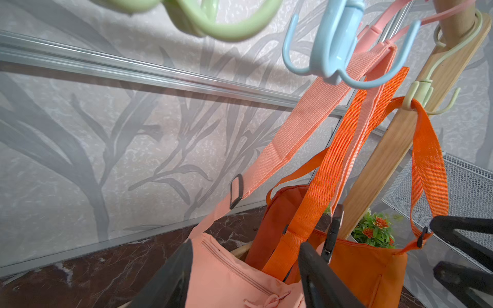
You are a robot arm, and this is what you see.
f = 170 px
[request] Which ways, and how much each, should the gripper shift so its fingertips land on the strap located at (324, 95)?
[reply] Right by 8.2cm, up by 5.7cm and forward by 12.1cm
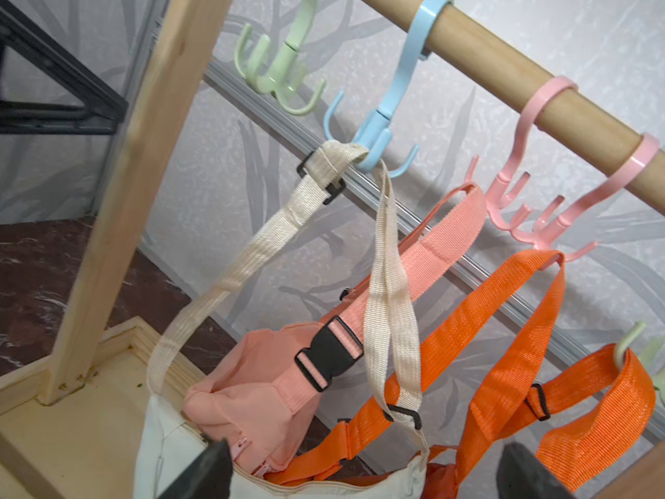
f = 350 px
[request] Which ways, and how much each, should the gripper shift so its fingertips land on the blue hook?
[reply] Right by 0.5cm, up by 4.3cm and forward by 22.9cm
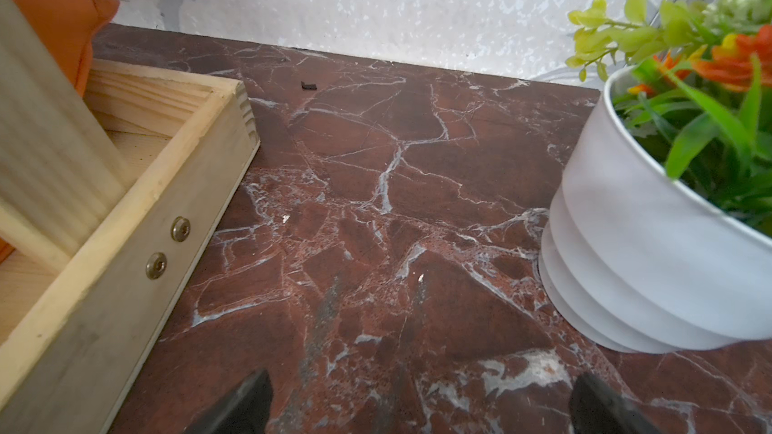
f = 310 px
[request] Which ways, and how much each, should the gripper shift so its fingertips land on the potted plant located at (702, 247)?
[reply] Right by 9.7cm, up by 3.0cm and forward by 2.7cm
